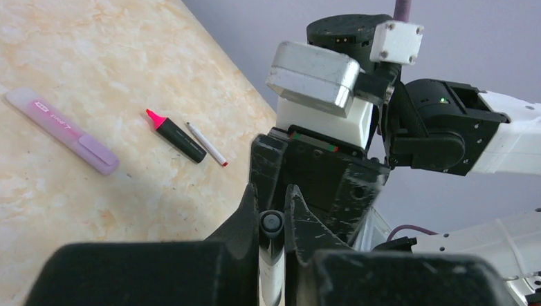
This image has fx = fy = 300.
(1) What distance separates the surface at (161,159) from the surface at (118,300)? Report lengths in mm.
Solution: 377 millimetres
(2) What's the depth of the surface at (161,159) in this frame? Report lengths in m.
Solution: 0.387 metres
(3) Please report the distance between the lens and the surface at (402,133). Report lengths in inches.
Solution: 9.1 inches
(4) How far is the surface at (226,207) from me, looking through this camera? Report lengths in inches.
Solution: 16.5 inches
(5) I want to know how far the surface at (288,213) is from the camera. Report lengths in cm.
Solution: 10.7 centimetres
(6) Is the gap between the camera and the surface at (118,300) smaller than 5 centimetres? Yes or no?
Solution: yes
